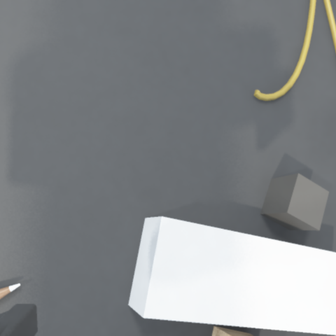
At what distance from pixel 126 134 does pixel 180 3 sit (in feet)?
0.390

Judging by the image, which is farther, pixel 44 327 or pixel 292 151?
pixel 292 151

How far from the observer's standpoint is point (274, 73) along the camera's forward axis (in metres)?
0.286

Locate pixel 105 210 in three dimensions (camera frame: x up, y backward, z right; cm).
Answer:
(-2.7, -21.5, -4.0)

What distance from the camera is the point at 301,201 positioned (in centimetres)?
23.3

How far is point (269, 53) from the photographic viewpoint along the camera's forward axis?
0.943 feet

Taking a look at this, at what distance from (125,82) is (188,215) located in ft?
0.343

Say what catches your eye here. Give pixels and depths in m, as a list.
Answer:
- cube (295,203): 0.231 m
- block (239,280): 0.202 m

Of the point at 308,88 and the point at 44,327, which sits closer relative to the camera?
the point at 44,327

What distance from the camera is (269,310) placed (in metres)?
0.206

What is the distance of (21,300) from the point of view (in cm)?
19.0

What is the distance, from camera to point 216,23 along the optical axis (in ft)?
0.893

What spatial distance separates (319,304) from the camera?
0.725 feet

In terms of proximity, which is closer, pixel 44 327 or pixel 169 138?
pixel 44 327

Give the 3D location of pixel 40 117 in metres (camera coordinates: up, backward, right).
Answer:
(0.031, -0.210, -0.080)

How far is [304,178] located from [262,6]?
165 millimetres

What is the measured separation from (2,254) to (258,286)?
154 mm

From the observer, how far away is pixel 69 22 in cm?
22.7
